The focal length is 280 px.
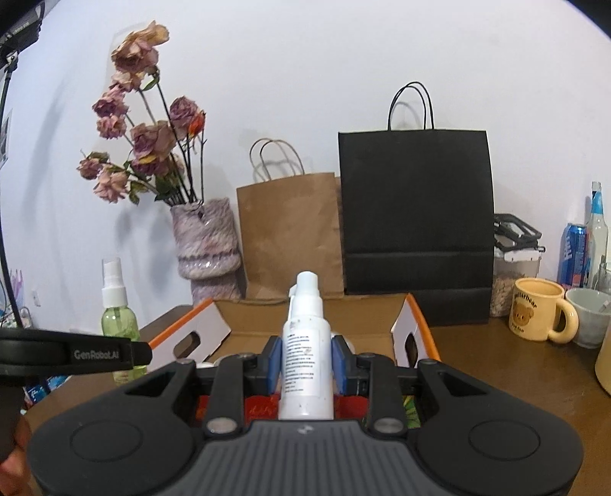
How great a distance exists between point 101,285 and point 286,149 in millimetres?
760

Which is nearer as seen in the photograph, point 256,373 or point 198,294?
point 256,373

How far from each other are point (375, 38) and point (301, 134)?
0.279 m

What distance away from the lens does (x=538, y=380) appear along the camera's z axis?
0.250 metres

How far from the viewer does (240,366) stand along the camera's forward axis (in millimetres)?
89

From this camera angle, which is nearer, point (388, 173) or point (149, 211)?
point (388, 173)

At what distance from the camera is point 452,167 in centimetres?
38.0

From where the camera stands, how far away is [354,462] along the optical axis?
4.5 centimetres

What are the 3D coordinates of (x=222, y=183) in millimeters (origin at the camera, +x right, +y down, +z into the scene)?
(-188, -205, 590)

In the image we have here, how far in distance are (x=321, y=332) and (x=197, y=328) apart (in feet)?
1.066

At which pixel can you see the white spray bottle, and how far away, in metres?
[306, 363], 0.124 metres

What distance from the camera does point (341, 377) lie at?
0.099 m

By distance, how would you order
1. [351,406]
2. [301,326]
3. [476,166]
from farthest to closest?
[476,166], [351,406], [301,326]

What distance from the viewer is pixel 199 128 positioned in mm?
340

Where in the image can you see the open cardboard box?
[366, 319]

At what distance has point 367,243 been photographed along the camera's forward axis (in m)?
0.445

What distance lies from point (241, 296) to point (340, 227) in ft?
0.857

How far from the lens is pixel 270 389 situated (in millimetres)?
92

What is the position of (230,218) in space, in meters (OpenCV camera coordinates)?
(-0.152, -0.113, 0.539)
